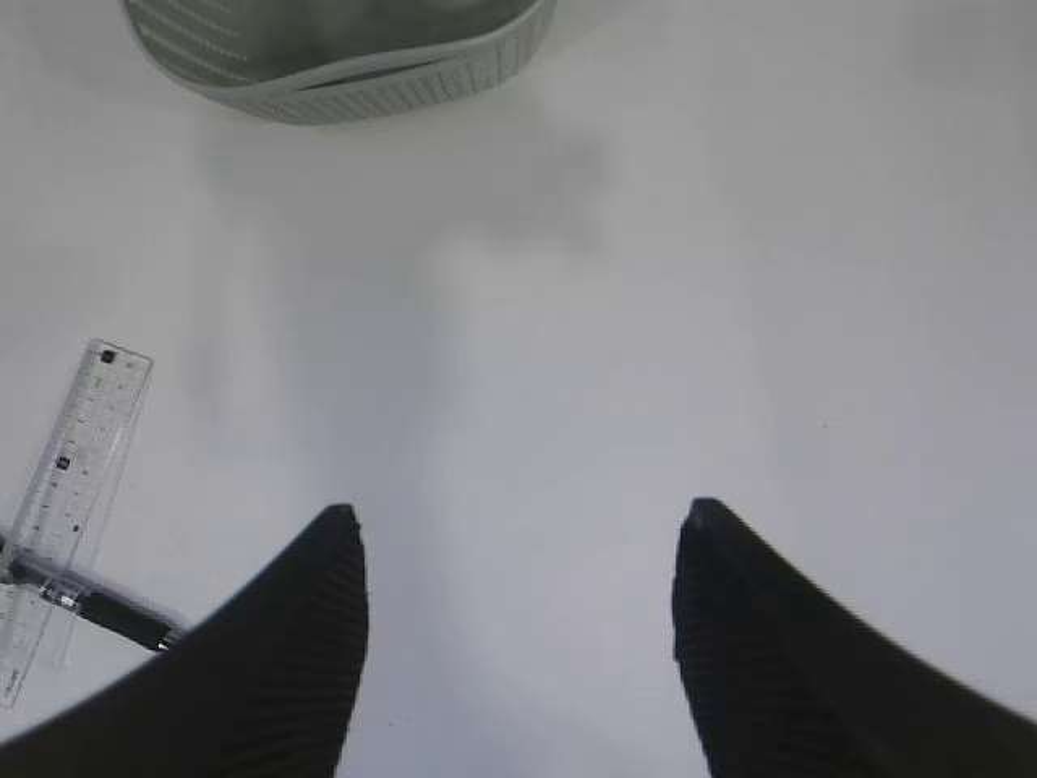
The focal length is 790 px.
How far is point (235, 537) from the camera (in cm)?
35.4
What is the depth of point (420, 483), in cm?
34.9
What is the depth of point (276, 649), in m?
0.081
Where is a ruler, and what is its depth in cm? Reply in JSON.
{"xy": [73, 488], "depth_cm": 35.5}
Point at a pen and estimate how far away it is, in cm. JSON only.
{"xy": [106, 608], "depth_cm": 35.0}
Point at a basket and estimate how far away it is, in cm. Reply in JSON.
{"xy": [358, 67], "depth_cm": 24.5}
